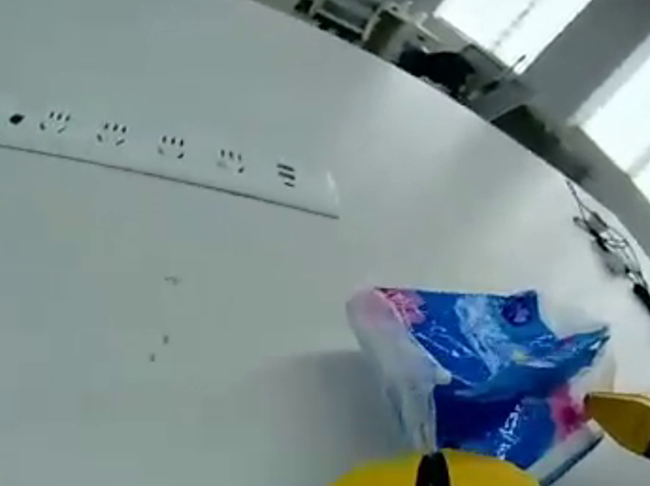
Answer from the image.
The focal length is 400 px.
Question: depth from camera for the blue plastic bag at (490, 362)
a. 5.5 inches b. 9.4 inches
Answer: a.

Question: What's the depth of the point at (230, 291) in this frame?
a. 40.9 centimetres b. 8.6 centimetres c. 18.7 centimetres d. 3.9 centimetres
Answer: c.

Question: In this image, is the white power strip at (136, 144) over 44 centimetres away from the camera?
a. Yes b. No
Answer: b.

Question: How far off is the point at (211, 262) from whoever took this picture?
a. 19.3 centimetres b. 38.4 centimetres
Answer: a.

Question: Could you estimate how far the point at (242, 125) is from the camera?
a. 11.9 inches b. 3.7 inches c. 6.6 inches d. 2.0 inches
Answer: a.

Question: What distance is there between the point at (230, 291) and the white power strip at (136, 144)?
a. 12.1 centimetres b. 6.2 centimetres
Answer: a.

